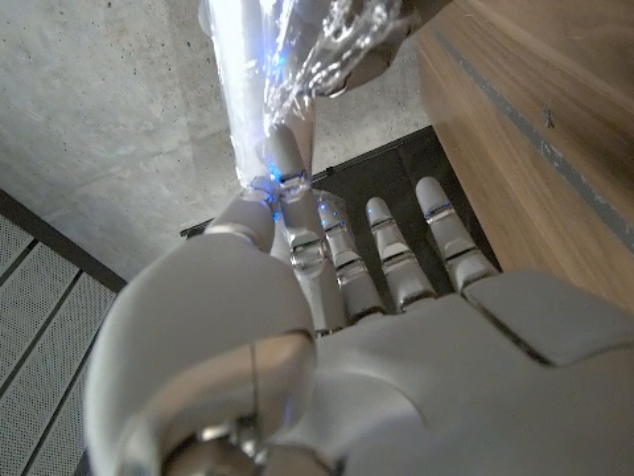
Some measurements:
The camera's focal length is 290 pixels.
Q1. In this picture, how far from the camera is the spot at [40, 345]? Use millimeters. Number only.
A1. 1125

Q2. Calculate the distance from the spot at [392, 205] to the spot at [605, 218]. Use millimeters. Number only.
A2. 516

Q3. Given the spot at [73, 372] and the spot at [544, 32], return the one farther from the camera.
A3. spot at [73, 372]

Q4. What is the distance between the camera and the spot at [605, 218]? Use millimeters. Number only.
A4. 228

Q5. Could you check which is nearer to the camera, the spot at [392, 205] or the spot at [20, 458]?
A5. spot at [392, 205]

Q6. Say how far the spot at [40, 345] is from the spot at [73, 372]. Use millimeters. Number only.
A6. 152

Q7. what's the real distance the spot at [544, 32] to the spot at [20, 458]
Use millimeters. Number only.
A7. 1623

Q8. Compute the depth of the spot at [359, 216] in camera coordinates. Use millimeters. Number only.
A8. 766

